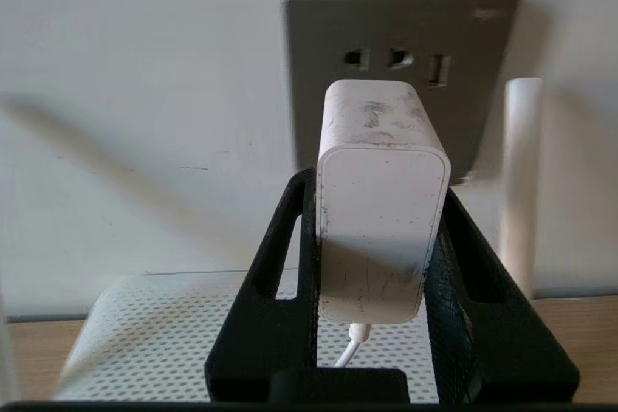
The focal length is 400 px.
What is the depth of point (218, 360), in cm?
6.7
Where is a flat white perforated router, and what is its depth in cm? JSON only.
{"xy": [143, 333], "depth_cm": 22.7}
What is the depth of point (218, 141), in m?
0.19
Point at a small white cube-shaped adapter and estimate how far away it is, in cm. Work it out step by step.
Pixel: (381, 217)
Edge pixels: (317, 199), (442, 205)
Apparent size = sqrt((442 - 317)^2 + (205 - 199)^2) = 125 px
Physical size: about 3.0 cm
Distance = focal length * physical size / apparent size = 400 * 3.0 / 125 = 9.6 cm
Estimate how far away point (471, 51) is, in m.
0.16
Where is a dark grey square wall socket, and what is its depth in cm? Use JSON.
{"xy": [400, 32], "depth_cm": 15.4}
